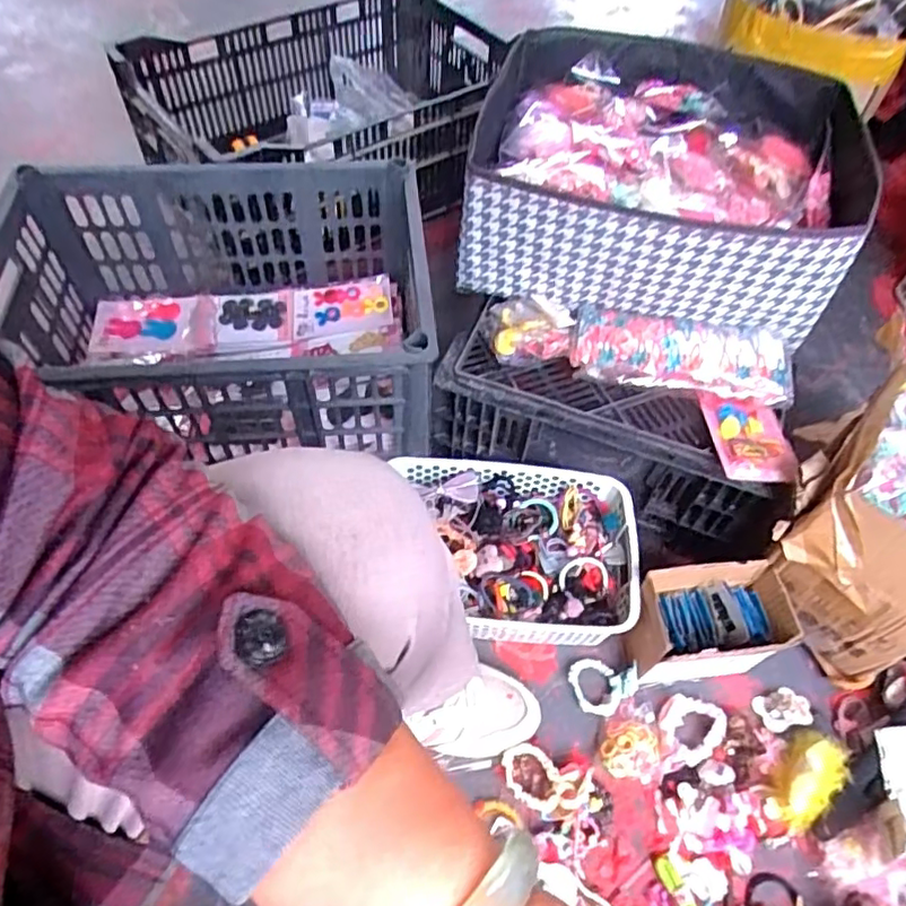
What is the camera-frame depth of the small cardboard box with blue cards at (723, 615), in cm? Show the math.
Edges: (623, 644), (795, 616)
True span parallel to the image plane: about 19.1 cm
Span in the image = sqrt((795 - 623)^2 + (644 - 616)^2) = 174 px
Focal length: about 650 px
Depth = focal length * true span / span in the image = 650 * 19.1 / 174 = 71.4 cm
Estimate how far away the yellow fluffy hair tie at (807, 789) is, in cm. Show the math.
Edges: (803, 730), (803, 834)
True span parallel to the image plane: about 10.6 cm
Span in the image = 834 - 730 = 104 px
Depth = focal length * true span / span in the image = 650 * 10.6 / 104 = 66.2 cm
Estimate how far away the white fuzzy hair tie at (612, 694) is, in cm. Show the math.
Edges: (567, 681), (639, 681)
True span parallel to the image plane: about 7.9 cm
Span in the image = 639 - 567 = 72 px
Depth = focal length * true span / span in the image = 650 * 7.9 / 72 = 71.3 cm
